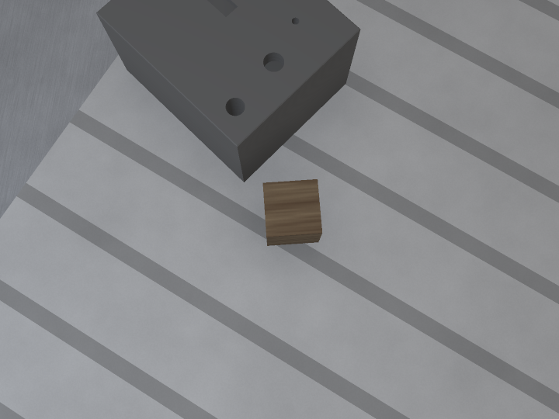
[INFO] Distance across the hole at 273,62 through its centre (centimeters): 1
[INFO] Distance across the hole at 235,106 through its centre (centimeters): 1
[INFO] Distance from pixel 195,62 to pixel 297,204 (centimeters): 10
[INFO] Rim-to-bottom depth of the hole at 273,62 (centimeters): 1
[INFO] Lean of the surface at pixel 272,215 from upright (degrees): 90
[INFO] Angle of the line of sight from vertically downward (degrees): 13
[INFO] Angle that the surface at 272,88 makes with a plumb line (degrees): 90
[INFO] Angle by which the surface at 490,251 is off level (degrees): 0
